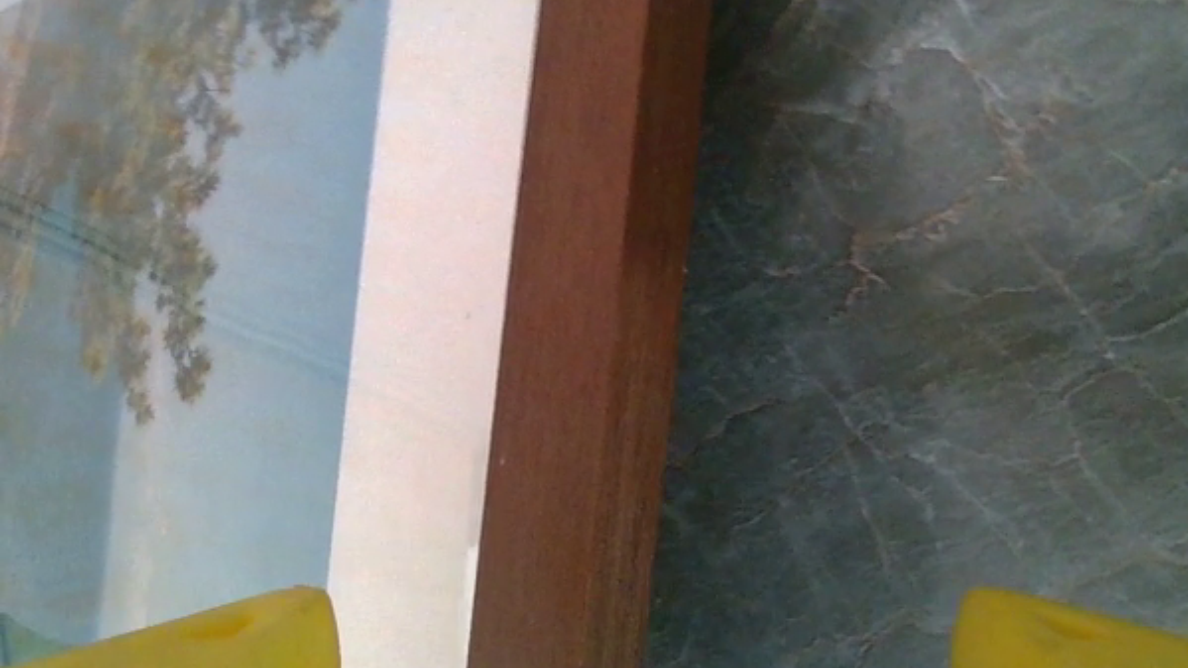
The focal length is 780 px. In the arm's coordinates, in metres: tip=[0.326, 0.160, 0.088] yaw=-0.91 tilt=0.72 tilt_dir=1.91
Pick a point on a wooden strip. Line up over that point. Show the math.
Wooden strip: at (615, 104)
Spot straight below the gripper: (883, 450)
Offset right in the image: about -0.032 m
Offset up in the image: about 0.062 m
Image right, in the arm's axes = (cos(yaw), sin(yaw)) = (cos(-0.91), sin(-0.91)) = (0.614, -0.790)
Image up, in the arm's axes = (-sin(yaw), cos(yaw)) = (0.790, 0.614)
Move = offset right * image right + offset up * image up = -0.032 * (0.614, -0.790) + 0.062 * (0.790, 0.614) = (0.029, 0.063) m
Goal = tip + move = (0.326, 0.160) + (0.029, 0.063) = (0.355, 0.223) m
Length of the move = sqrt(0.029^2 + 0.063^2) = 0.069 m
Lined up already (within 0.02 m)? 0.069 >= 0.02, so no
